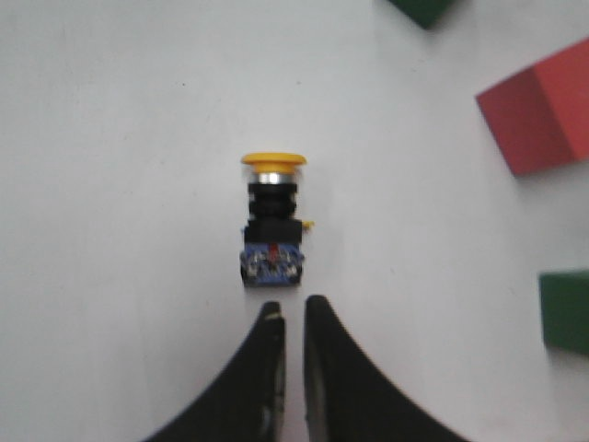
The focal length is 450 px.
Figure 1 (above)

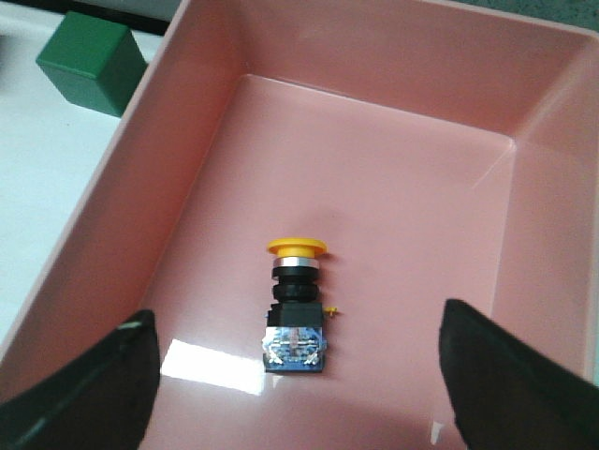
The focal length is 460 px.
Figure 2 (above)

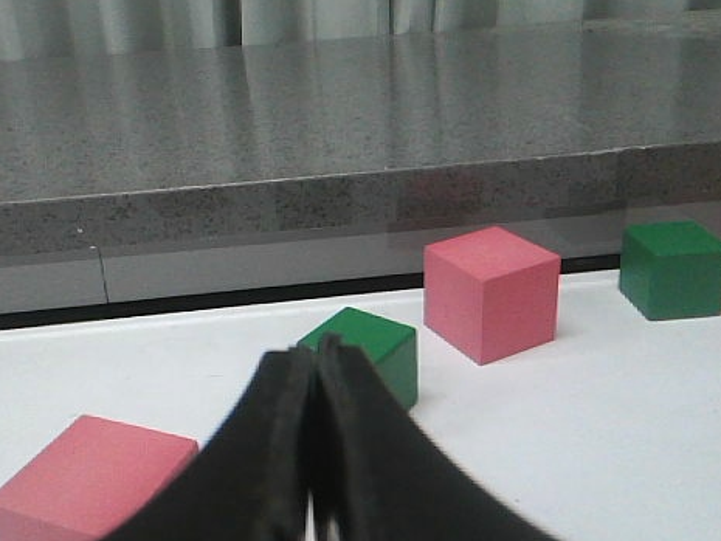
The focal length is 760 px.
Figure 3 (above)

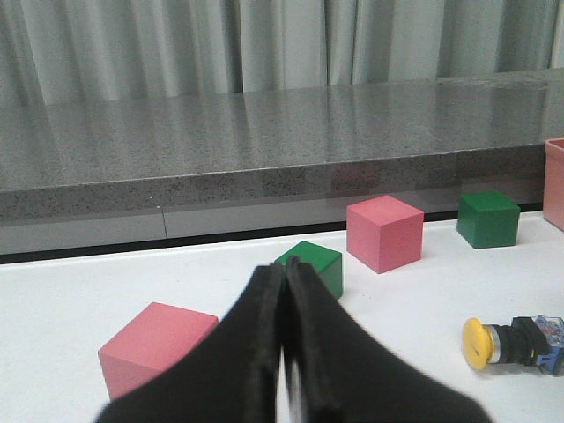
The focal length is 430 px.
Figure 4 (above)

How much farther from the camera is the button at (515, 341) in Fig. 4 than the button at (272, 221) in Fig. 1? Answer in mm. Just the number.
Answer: 90
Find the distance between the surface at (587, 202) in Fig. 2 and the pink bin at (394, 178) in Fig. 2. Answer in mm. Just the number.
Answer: 130
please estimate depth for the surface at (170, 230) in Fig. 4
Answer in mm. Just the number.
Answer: 565
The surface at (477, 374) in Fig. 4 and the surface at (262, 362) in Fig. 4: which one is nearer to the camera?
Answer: surface at (262, 362) in Fig. 4
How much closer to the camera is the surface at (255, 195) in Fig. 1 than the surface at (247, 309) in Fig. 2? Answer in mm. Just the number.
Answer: 53
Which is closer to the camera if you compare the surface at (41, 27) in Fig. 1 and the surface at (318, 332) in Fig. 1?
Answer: surface at (318, 332) in Fig. 1
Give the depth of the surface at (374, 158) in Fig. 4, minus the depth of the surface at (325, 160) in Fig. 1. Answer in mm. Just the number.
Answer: 255
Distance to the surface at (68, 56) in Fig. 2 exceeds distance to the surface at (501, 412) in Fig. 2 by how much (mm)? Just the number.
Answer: 235
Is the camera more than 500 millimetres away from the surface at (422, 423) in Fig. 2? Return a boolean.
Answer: false
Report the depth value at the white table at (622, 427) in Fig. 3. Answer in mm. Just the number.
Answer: 428
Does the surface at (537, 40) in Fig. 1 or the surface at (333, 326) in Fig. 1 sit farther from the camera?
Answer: surface at (537, 40) in Fig. 1
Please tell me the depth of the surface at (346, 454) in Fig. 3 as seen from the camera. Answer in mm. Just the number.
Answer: 89
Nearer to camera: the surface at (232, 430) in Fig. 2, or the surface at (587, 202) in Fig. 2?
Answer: surface at (587, 202) in Fig. 2
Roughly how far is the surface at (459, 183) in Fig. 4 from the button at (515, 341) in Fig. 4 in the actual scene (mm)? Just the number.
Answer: 271
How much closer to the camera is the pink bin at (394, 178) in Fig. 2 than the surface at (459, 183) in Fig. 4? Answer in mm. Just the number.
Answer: 228
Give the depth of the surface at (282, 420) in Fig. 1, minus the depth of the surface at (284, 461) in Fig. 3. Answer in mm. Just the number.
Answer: -21
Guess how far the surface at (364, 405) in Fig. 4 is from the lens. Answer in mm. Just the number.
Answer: 59
